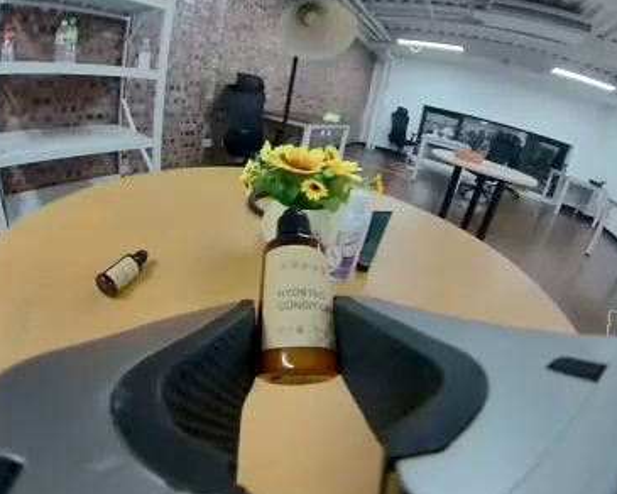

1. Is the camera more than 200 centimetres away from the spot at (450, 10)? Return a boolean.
true
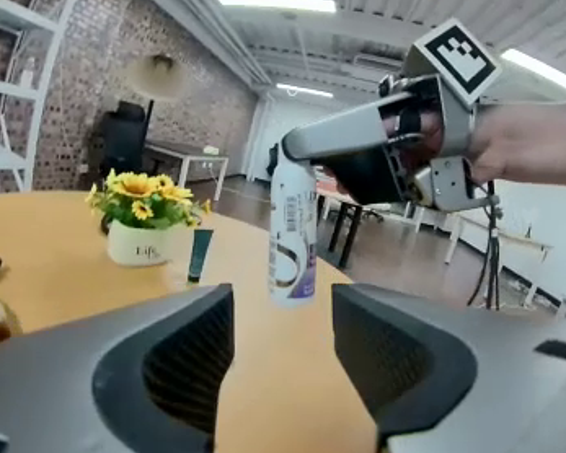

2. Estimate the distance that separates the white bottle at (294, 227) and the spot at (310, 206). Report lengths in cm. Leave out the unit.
2
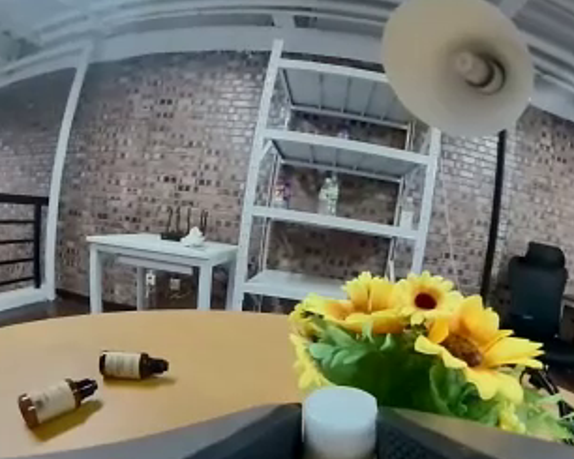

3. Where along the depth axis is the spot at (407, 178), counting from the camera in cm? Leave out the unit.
196
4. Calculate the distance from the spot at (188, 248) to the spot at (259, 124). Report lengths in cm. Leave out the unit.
78
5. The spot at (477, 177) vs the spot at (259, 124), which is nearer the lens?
spot at (259, 124)
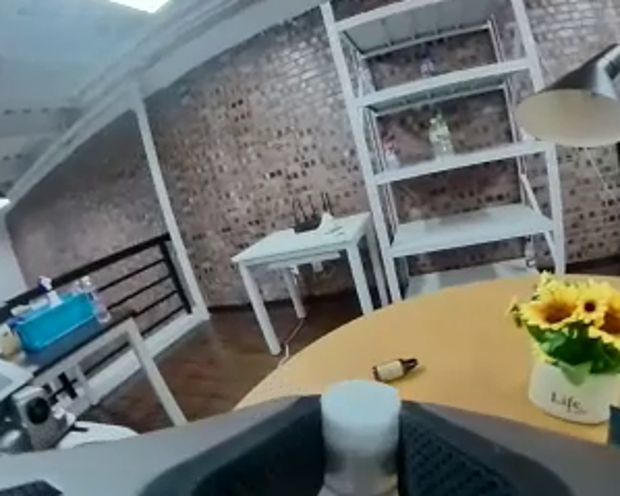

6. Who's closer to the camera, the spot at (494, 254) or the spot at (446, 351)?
spot at (446, 351)
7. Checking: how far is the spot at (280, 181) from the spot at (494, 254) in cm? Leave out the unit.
180
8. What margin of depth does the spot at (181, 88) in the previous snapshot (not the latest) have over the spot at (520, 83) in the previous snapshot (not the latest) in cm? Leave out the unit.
219
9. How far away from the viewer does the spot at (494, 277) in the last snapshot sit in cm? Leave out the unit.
183
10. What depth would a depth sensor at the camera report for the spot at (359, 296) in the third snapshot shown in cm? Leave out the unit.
20
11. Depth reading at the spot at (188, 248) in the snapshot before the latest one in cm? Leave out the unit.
158
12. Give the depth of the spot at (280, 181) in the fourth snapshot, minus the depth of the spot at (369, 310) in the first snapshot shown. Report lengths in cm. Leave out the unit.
251
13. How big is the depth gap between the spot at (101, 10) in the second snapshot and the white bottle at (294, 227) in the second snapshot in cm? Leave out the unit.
117
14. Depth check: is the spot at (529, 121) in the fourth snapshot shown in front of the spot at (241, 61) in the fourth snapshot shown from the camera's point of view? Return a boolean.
true
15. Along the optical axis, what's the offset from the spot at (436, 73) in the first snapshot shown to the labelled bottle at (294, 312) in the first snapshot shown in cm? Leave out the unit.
-425
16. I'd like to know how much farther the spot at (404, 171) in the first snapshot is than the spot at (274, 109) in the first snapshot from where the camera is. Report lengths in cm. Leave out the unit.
152
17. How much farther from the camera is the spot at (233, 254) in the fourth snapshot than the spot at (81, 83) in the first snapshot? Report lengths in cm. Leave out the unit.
192
